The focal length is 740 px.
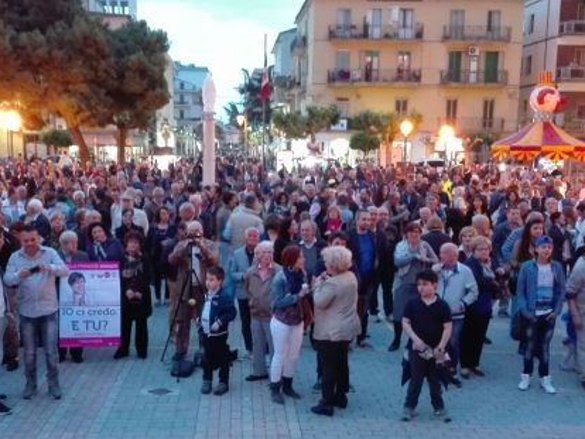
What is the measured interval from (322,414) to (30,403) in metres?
3.02

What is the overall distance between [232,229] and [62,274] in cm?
379

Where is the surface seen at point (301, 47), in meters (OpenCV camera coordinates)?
(0.64, -12.73, 55.71)

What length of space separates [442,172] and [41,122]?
48.6 feet

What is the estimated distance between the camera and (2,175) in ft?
74.2

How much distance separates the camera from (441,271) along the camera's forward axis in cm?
841

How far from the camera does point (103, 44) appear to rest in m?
23.1

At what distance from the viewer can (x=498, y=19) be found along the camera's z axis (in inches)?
1973

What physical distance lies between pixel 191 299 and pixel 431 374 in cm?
286

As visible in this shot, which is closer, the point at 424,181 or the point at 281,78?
the point at 424,181

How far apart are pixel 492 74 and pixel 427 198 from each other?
39429 millimetres

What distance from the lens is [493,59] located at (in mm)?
50701

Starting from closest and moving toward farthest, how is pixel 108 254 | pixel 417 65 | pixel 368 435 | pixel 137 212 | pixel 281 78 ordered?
1. pixel 368 435
2. pixel 108 254
3. pixel 137 212
4. pixel 417 65
5. pixel 281 78

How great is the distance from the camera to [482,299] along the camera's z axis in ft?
28.8

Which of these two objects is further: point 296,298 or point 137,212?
point 137,212

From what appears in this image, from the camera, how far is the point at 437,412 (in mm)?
7454

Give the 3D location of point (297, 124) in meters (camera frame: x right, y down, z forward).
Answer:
(0.24, -5.09, 40.38)

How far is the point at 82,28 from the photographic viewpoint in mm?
22210

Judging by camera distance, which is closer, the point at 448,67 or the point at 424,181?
the point at 424,181

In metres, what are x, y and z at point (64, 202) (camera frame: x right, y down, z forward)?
(-4.14, -0.31, 13.28)

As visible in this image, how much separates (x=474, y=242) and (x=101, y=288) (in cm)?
453

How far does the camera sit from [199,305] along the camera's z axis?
341 inches

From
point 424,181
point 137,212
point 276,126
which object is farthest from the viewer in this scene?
point 276,126
